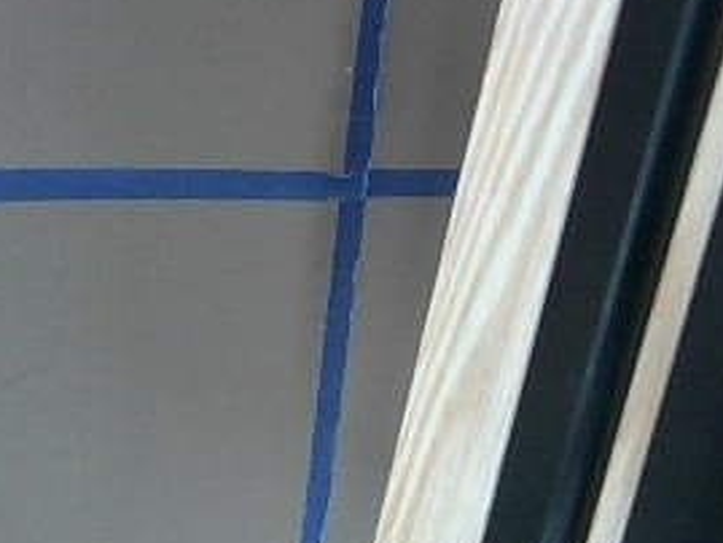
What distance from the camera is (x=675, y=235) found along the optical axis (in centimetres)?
16.9

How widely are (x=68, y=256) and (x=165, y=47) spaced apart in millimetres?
70

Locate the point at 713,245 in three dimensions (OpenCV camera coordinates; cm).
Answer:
(4.5, -0.3, 16.4)

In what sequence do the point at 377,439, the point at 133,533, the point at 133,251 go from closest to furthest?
the point at 133,251
the point at 133,533
the point at 377,439

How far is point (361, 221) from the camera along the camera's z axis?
0.421m

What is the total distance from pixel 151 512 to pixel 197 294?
78mm

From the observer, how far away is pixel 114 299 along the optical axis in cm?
39.1

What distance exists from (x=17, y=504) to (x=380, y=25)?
0.193m

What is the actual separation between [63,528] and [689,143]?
307mm

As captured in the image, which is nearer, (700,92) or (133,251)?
(700,92)

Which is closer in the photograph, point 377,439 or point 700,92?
point 700,92

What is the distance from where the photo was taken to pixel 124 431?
407 mm

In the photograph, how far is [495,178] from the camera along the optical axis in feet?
0.709

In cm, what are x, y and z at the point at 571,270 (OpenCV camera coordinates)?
(2.7, 0.0, 16.4)

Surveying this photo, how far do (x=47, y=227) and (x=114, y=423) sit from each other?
0.071m

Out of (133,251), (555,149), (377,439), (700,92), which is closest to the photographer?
(700,92)

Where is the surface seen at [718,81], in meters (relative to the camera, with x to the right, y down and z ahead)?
(0.042, -0.022, 0.152)

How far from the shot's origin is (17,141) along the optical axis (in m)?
0.362

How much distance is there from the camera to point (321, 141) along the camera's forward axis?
0.406m

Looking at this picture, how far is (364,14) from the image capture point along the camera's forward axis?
39.8cm

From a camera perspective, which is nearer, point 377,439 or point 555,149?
point 555,149

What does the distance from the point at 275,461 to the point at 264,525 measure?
0.083 feet

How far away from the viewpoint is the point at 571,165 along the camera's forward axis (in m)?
0.199
